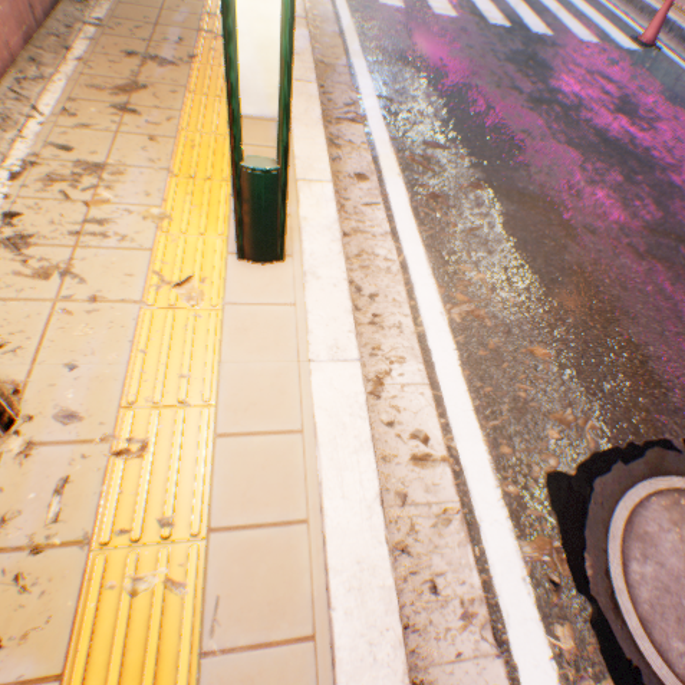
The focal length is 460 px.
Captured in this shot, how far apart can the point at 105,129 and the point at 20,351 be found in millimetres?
1667

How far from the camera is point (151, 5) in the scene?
4.20m

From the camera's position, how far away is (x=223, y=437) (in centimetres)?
176

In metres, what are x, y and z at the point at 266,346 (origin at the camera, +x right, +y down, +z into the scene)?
(-0.32, 0.02, 2.05)

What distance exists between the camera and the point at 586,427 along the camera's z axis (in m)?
2.24

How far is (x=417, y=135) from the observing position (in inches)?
153

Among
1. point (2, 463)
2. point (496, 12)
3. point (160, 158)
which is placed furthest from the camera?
point (496, 12)

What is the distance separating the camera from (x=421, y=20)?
580 cm

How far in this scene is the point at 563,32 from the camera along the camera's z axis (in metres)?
6.54

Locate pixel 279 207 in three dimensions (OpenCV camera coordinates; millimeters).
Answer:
(-278, -613, 2129)

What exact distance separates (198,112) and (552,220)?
263 cm

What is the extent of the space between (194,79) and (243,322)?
7.63 ft

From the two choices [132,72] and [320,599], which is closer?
[320,599]

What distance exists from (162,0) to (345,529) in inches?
192

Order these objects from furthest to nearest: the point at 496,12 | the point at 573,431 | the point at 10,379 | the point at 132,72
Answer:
the point at 496,12 → the point at 132,72 → the point at 573,431 → the point at 10,379

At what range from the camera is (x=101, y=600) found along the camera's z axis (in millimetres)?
1398

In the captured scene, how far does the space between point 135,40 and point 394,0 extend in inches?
158

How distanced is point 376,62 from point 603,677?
17.1 feet

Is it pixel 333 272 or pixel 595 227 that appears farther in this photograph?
pixel 595 227

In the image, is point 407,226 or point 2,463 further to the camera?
point 407,226

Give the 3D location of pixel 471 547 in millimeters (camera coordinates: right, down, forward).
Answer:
(524, 825, 1798)

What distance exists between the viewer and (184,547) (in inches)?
59.4

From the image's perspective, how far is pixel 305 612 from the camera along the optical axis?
1430mm
